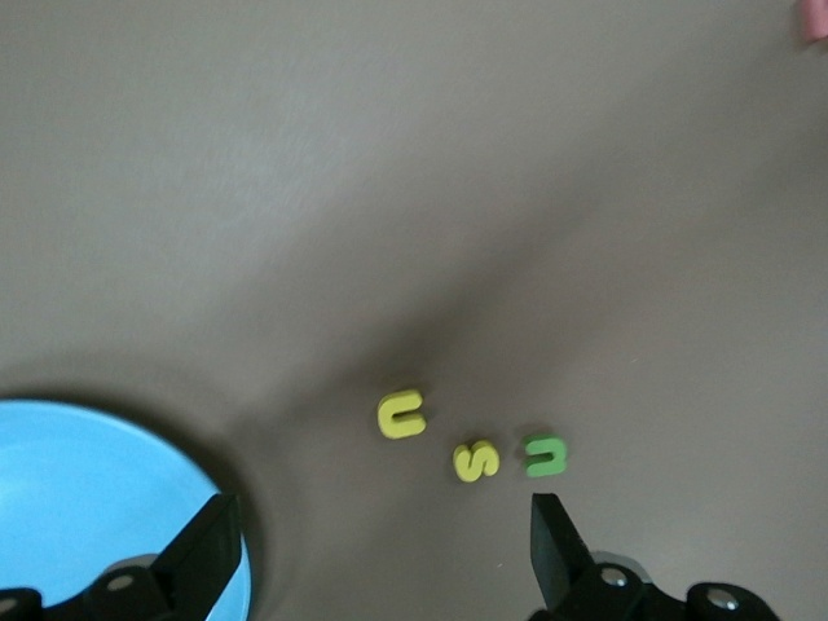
can u tell if the blue plate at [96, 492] is left or right of gripper
Answer:
Left.
Given the gripper's current pointing direction, how far ahead of the fingertips is the blue plate?
Answer:
3.3 inches.
